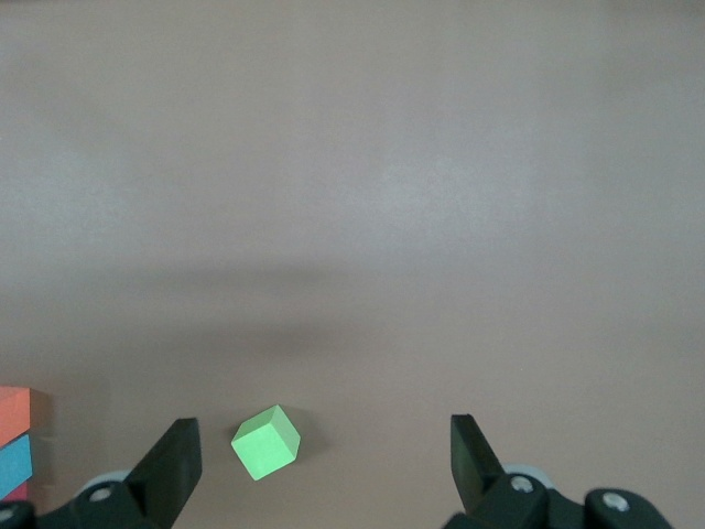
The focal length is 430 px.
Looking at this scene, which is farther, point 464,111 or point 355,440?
point 355,440

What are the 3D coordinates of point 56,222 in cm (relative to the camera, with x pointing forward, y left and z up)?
(57.2, 40.5, 6.0)

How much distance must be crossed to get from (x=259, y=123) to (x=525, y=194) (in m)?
0.36

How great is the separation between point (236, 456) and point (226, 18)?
0.59 meters

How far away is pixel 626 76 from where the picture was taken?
1.796 feet

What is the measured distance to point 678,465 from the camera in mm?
592

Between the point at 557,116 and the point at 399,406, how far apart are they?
44.1cm

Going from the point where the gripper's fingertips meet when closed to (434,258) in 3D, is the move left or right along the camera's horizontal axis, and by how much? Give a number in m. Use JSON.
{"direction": "right", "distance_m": 0.117}

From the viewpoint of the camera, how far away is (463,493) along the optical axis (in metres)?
0.13

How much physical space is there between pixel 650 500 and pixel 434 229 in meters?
0.49

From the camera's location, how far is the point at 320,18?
1.792 feet

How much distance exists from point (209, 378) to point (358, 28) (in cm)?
50.8

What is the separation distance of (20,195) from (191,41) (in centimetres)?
31.0

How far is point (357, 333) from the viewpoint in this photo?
581 mm

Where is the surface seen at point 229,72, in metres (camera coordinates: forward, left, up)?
(0.553, 0.164, 0.254)

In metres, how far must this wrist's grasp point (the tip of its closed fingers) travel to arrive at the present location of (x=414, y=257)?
0.42

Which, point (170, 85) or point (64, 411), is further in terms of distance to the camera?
point (64, 411)

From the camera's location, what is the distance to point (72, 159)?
0.56 metres

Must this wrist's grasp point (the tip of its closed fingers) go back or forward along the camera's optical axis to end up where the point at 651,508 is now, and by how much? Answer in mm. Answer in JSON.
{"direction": "back", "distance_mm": 69}

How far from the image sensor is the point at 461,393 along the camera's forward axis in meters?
0.59

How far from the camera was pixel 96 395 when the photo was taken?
592 millimetres

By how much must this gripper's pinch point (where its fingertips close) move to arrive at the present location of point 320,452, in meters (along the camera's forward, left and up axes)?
(0.433, 0.039, -0.202)

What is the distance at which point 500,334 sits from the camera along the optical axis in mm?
579

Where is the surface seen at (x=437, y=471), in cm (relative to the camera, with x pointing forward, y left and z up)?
(59.7, -11.6, -28.8)

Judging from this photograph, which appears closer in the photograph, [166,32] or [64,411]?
[166,32]
